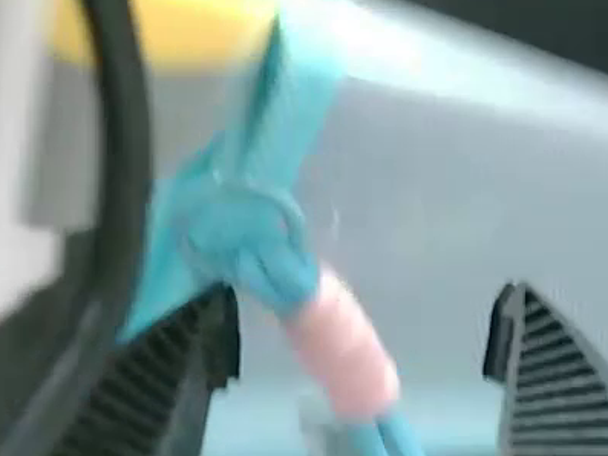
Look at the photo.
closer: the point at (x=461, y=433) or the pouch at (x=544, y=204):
pouch at (x=544, y=204)
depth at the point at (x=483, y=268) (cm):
19.5
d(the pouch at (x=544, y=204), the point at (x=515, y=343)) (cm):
9.0
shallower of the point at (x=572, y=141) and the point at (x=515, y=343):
point at (x=515, y=343)
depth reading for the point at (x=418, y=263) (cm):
19.1
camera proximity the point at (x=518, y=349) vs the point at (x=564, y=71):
point at (x=518, y=349)
